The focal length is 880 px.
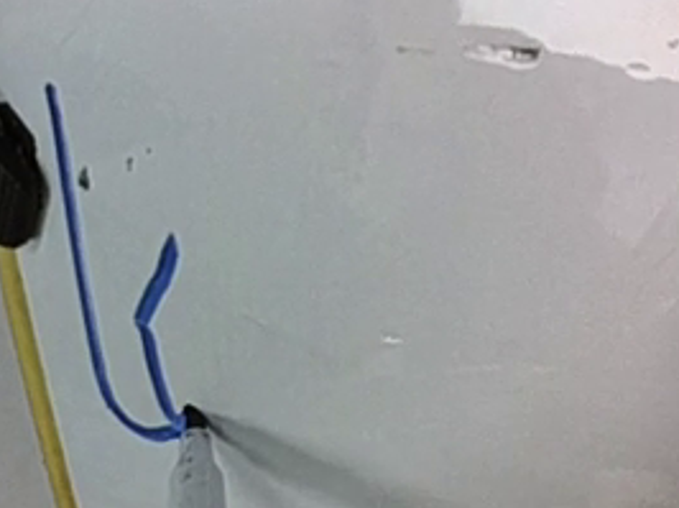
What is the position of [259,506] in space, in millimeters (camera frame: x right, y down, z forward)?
(-12, 41, 137)

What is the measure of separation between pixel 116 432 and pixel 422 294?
7.3 cm

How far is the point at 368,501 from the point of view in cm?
12.3

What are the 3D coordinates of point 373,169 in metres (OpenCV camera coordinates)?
(0.004, -0.010, 0.104)

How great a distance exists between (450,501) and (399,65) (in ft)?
0.189

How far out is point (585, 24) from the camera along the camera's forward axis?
0.083 metres

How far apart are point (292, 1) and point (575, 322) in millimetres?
49

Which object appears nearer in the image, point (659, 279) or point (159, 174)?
point (659, 279)

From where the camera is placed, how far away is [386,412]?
116 millimetres

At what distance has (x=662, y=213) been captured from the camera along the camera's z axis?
0.284 ft

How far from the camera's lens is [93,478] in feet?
0.529

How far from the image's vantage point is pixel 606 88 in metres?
0.085

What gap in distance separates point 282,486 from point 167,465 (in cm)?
2.5

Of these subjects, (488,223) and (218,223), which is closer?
(488,223)

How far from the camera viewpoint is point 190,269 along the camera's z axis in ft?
0.415

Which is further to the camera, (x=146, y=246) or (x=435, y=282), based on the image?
(x=146, y=246)

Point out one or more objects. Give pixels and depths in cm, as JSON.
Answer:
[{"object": "whiteboard", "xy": [560, 345], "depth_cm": 9.8}]

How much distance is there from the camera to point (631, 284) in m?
0.091
